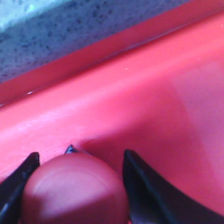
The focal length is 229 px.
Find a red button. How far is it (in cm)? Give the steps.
Pixel: (73, 190)
Endpoints: (24, 188), (124, 188)
Size in pixels = 124 - 24 = 100 px
Physical size ≈ 3.4 cm
Depth = focal length * physical size / size in pixels = 229 * 3.4 / 100 = 7.8 cm
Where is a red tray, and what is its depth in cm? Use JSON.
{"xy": [59, 112], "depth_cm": 16.6}
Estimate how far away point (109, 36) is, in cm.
11.7
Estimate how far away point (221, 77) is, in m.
0.15
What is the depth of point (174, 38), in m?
0.16
